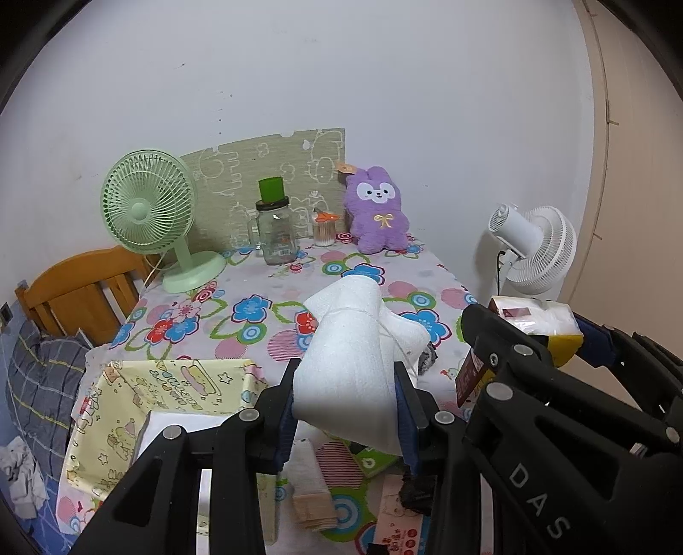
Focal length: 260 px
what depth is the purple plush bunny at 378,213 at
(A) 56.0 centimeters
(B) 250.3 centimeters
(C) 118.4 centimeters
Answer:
A
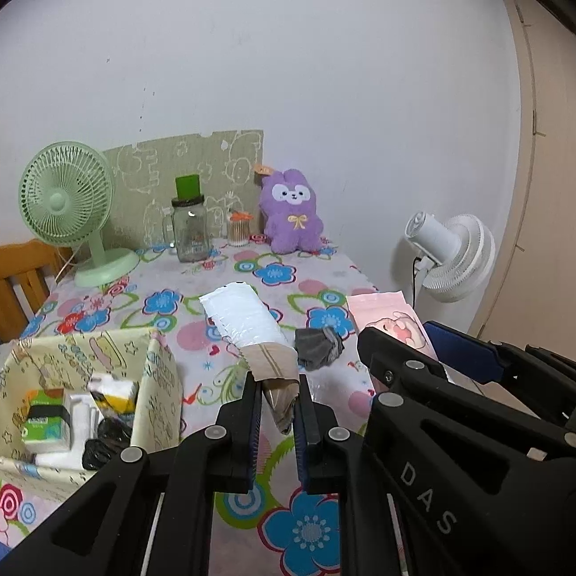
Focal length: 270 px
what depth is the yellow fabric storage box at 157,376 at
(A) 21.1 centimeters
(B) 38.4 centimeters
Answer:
A
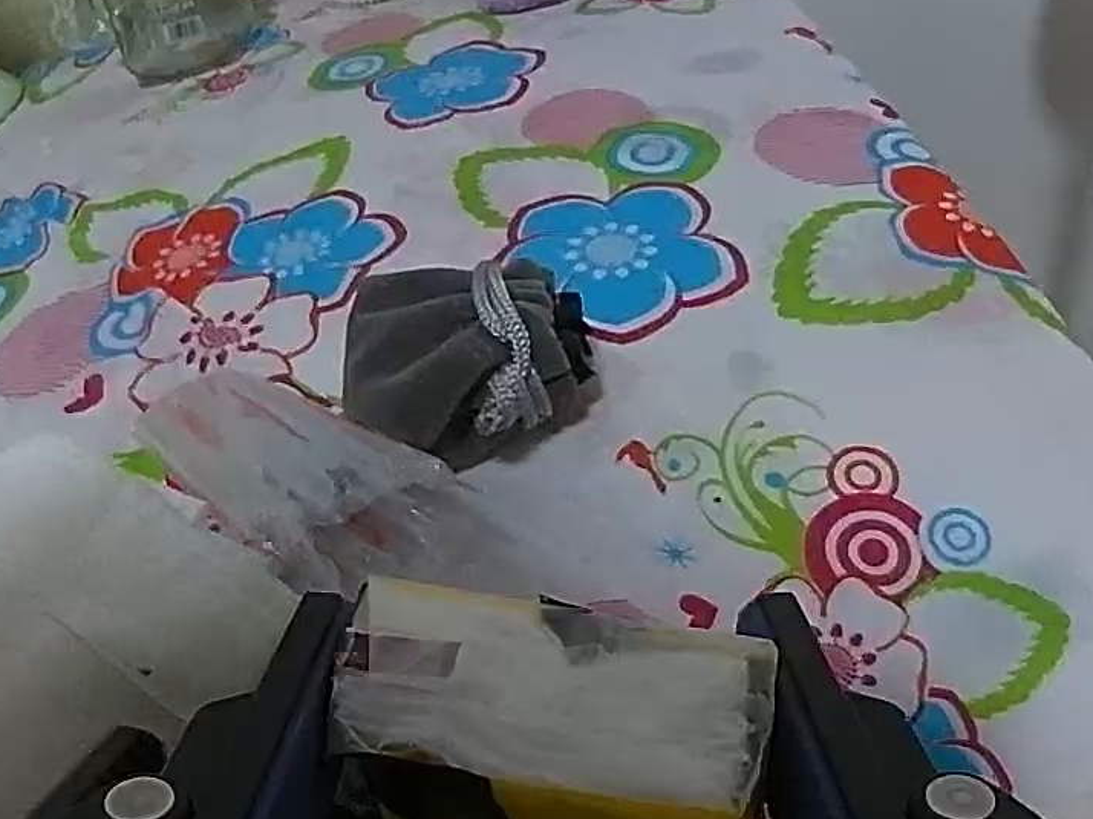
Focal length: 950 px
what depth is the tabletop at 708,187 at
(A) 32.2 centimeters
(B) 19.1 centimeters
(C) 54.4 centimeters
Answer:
A
